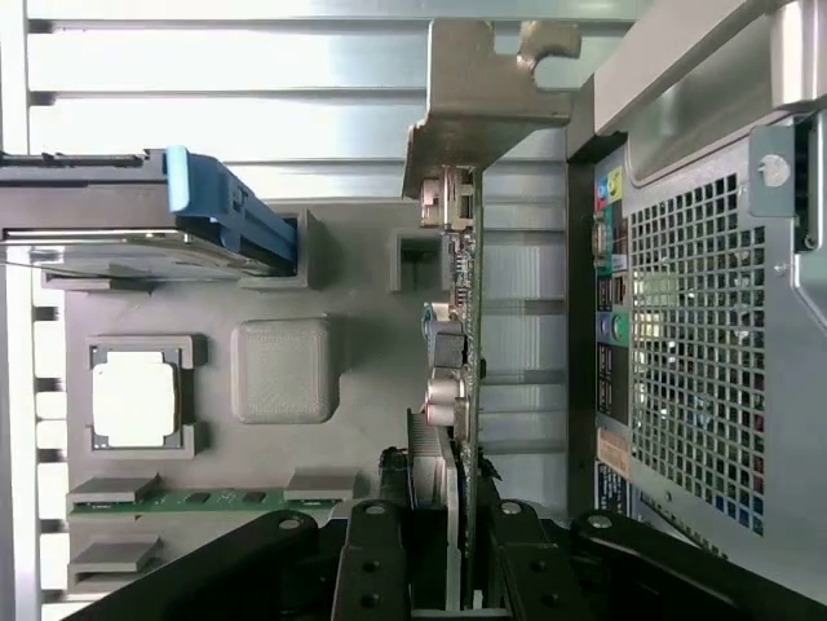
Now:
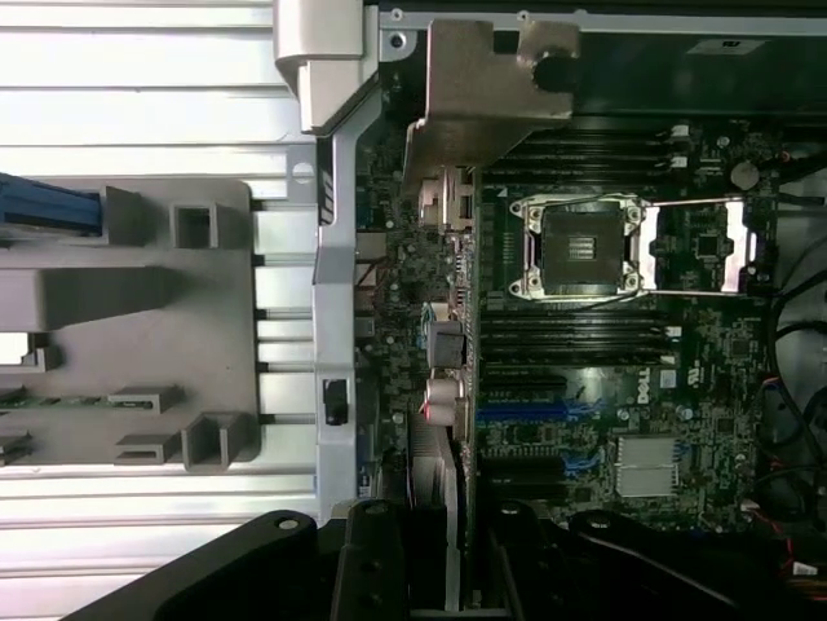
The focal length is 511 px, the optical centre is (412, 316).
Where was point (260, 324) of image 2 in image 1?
hidden
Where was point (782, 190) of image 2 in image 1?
out of view
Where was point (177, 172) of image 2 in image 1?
[367, 197]
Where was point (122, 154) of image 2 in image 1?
[297, 174]
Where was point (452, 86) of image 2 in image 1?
moved
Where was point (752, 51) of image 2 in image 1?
out of view
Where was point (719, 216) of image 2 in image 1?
out of view
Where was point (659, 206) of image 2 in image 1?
out of view
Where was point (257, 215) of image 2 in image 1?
hidden
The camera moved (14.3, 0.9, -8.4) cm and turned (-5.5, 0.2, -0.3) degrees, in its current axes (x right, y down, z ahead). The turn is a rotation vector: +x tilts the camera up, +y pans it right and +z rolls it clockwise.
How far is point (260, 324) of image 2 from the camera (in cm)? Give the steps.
Same point in image 1: hidden, so can't triangulate
Estimated depth ≈ 37.8 cm
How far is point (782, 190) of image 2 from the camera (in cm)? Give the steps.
Same point in image 1: out of view, so can't triangulate
Estimated depth ≈ 37.1 cm
